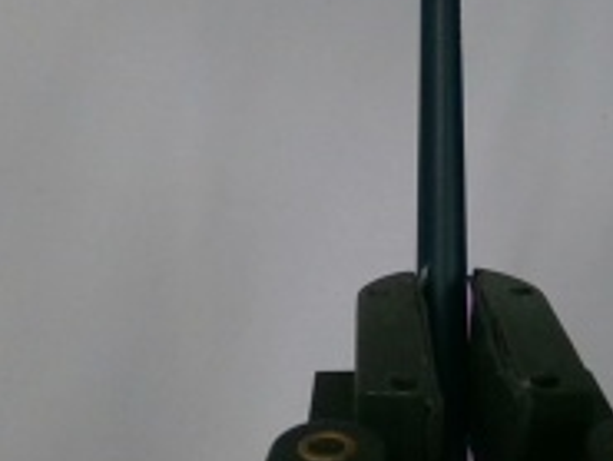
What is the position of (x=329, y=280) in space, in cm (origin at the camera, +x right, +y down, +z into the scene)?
(0.7, 1.5, 21.0)

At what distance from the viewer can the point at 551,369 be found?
0.07 meters

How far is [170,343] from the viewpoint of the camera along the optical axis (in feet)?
0.69

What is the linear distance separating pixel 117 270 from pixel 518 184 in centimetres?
12.2

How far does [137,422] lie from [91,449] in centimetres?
1.5

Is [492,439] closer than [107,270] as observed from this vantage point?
Yes

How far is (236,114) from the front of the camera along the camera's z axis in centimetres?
22.9

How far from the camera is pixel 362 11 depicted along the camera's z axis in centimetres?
23.6

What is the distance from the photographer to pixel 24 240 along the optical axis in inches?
8.81

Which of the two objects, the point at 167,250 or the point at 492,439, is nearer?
the point at 492,439

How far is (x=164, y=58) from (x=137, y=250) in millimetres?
63

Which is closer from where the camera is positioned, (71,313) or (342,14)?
(71,313)

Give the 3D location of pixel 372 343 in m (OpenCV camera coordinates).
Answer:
(0.008, 0.013, 0.082)

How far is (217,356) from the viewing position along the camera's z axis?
0.678 feet

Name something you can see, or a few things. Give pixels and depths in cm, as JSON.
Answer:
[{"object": "rod", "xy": [439, 94], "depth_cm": 9.3}]

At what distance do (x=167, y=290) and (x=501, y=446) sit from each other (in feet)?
0.50

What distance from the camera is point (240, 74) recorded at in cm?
23.3

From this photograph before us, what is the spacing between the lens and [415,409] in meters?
0.07
